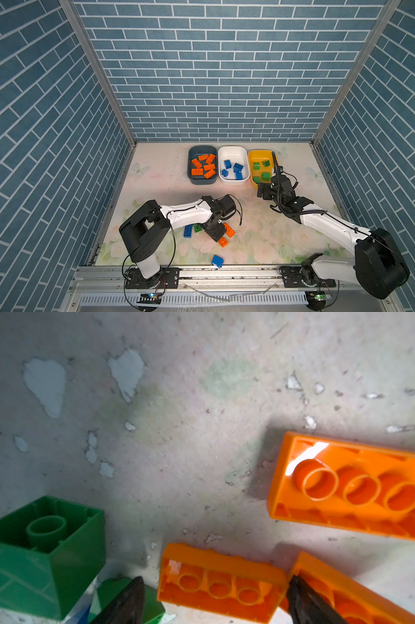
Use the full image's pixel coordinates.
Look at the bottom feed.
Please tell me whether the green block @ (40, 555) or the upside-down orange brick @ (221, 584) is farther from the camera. the upside-down orange brick
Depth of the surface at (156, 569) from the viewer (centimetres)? ~10.1 cm
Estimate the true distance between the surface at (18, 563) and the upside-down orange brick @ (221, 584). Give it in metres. ~0.086 m
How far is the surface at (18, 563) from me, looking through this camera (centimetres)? ~6.8 cm
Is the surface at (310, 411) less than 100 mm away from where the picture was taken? yes
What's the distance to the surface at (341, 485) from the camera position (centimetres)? ~6.6 cm
